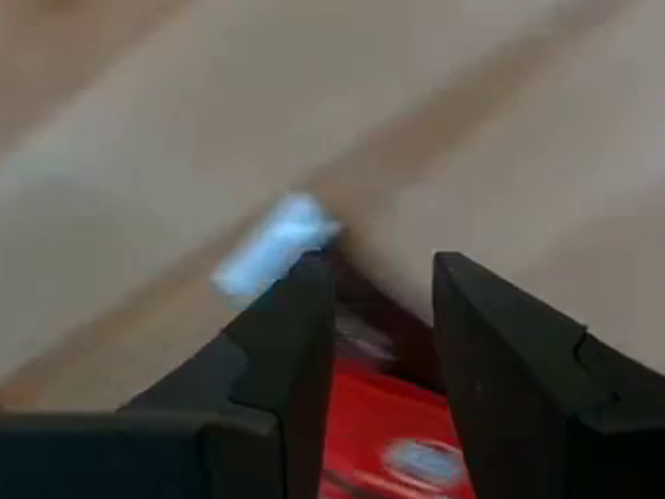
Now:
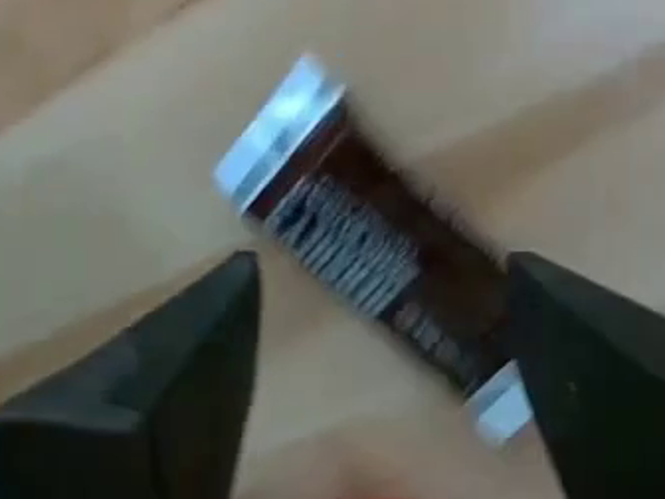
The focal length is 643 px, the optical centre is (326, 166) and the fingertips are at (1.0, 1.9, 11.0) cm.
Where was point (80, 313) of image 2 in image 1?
[94, 312]
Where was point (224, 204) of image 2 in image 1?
[212, 194]
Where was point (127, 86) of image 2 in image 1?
[111, 102]
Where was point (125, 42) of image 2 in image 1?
[103, 63]
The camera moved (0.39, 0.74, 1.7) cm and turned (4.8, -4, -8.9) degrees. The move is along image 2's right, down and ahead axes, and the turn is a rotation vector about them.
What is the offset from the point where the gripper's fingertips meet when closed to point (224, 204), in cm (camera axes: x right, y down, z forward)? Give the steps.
Match in image 1: (212, 194)
Lens distortion: small
Without the rotation = (212, 194) rotated by (-4.8, 4, 8.9) degrees = (250, 233)
Parallax in y = 233 - 204 = 29 px
Pixels from centre = 233 - 166 = 67 px
Depth = (focal length * move down - pixels from centre * move ahead) / parallax = (643 * 0.74 - 67 * 1.7) / 29 = (475.82 - 113.9) / 29 = 361.92 / 29 = 12.5 cm
Right of the camera = (x - centre x) * depth / focal length = (224 - 326) * 12.5 / 643 = -2.0 cm
Down from the camera = (y - centre y) * depth / focal length = (204 - 166) * 12.5 / 643 = 0.7 cm
From the fingertips = (right, down, depth) - fingertips = (-2.0, 0.7, 12.5) - (1.0, 1.9, 11.0) = (-3.0, -1.2, 1.5) cm
If I closed now, would that point be between the fingertips? no
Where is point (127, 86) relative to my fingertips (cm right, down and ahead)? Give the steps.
Match in image 1: (111, 102)
Lens distortion: small
Without the rotation = (111, 102) rotated by (-4.8, 4, 8.9) degrees = (169, 128)
Parallax in x = 169 - 127 = 42 px
Pixels from centre = 169 - 326 = -157 px
Depth = (focal length * move right - pixels from centre * move ahead) / parallax = (643 * 0.39 - (-157) * 1.7) / 42 = (250.77 - (-266.9)) / 42 = 517.67 / 42 = 12.3 cm
Right of the camera = (x - centre x) * depth / focal length = (127 - 326) * 12.3 / 643 = -3.8 cm
Down from the camera = (y - centre y) * depth / focal length = (86 - 166) * 12.3 / 643 = -1.5 cm
From the fingertips = (right, down, depth) - fingertips = (-3.8, -1.5, 12.3) - (1.0, 1.9, 11.0) = (-4.8, -3.4, 1.3) cm
If I closed now, would that point be between the fingertips? no
